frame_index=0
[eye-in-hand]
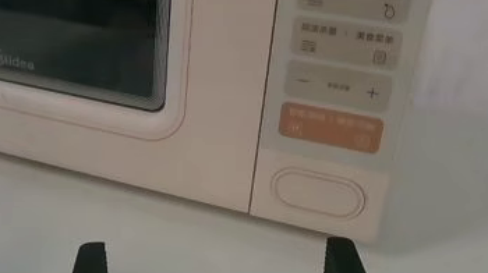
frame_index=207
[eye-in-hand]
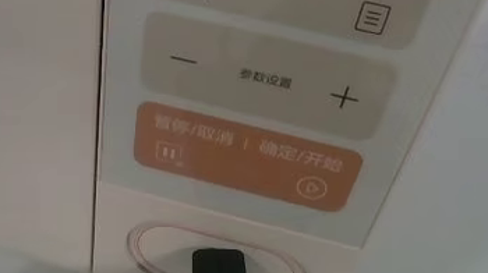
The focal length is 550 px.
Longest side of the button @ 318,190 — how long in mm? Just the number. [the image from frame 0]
57

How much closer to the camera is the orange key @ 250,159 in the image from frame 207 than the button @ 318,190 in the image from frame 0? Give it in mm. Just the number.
194

